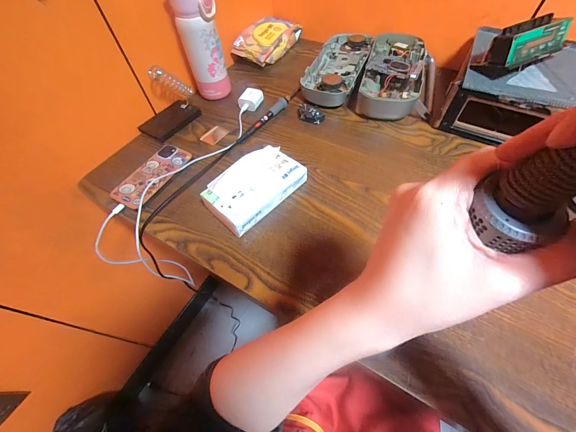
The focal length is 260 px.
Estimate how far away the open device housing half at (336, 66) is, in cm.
59.6
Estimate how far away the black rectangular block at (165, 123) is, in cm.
52.8
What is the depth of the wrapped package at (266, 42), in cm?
65.2
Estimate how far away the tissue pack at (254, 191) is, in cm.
41.3
